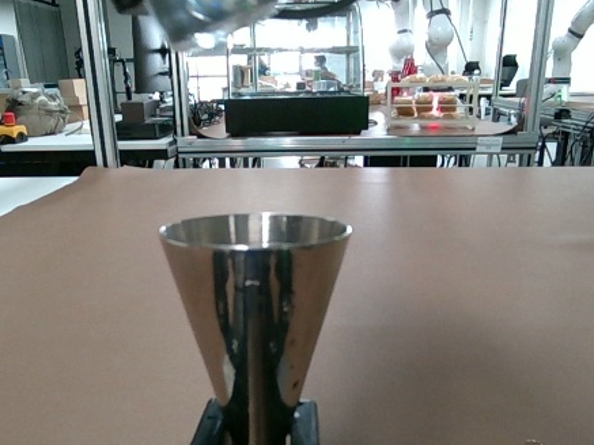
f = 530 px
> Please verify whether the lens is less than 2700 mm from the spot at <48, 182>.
yes
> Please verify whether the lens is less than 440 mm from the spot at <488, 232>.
no
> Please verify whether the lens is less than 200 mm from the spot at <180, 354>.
no
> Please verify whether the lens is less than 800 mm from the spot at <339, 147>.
no
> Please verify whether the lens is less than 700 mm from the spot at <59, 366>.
yes
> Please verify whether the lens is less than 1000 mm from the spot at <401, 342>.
yes
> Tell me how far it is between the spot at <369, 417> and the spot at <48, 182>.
1018 mm
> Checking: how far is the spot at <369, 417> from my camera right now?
322 mm
